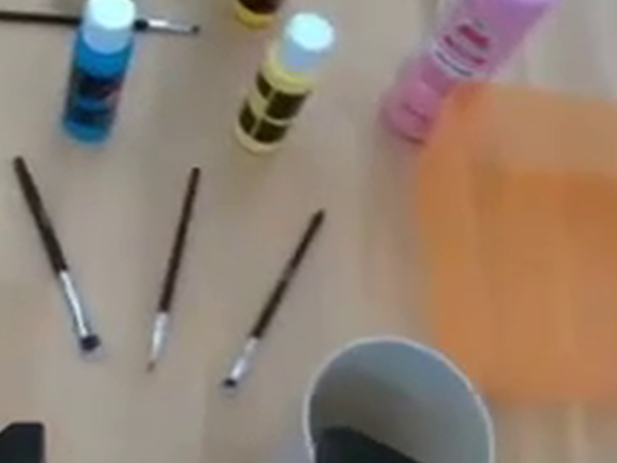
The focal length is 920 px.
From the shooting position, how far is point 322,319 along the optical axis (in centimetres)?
56.7

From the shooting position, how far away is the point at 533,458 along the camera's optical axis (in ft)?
1.869

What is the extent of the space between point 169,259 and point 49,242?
73 millimetres

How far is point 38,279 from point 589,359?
34.6cm

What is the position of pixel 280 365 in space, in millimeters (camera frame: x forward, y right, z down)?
(542, -18, 78)

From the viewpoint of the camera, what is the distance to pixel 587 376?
573 mm

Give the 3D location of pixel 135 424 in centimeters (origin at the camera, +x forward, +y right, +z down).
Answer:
(49.2, -9.4, 10.5)

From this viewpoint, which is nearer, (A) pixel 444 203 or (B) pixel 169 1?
(A) pixel 444 203

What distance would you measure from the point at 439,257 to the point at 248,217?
0.117m

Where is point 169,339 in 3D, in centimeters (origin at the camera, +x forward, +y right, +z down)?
(52.5, -8.0, 6.2)

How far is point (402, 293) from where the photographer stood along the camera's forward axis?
0.595 meters

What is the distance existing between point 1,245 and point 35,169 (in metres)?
0.058

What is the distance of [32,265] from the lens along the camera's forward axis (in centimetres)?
51.7

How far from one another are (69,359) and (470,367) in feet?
0.740

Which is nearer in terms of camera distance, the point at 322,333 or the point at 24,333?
the point at 24,333

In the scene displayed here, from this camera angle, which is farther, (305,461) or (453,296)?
(453,296)

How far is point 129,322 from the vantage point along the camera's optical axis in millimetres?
521

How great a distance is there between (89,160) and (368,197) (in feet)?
0.598

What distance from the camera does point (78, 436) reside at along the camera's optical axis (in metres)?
0.477

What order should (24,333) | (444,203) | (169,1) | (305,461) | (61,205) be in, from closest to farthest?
(305,461) < (24,333) < (61,205) < (444,203) < (169,1)

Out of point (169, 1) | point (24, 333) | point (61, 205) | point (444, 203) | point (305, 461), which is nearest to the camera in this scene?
point (305, 461)

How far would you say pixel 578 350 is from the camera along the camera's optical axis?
24.41 inches

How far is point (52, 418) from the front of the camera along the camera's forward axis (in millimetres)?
477
